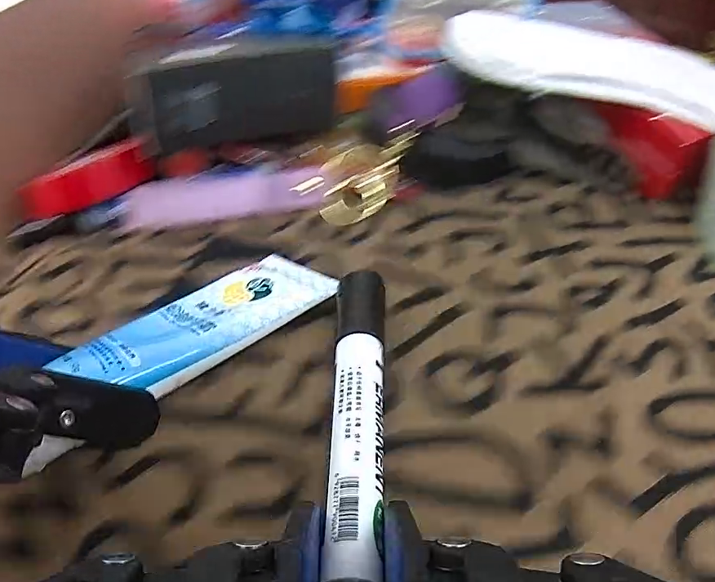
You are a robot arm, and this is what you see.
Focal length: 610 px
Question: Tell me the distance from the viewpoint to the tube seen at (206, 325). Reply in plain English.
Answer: Maybe 0.213 m.

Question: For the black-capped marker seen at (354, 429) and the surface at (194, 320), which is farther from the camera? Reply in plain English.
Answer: It would be the surface at (194, 320).

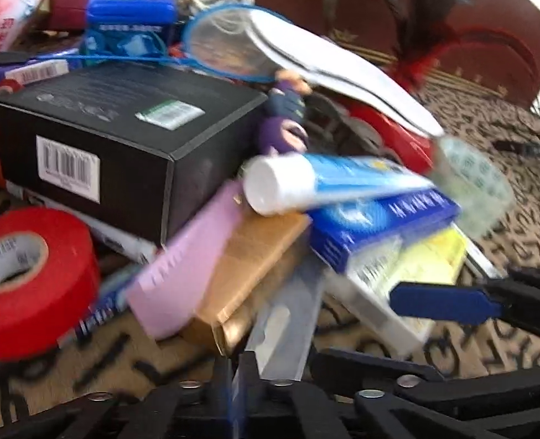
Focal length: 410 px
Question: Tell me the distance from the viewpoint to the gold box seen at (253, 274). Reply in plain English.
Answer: Maybe 0.171 m.

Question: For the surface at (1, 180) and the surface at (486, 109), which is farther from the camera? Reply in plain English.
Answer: It would be the surface at (486, 109).

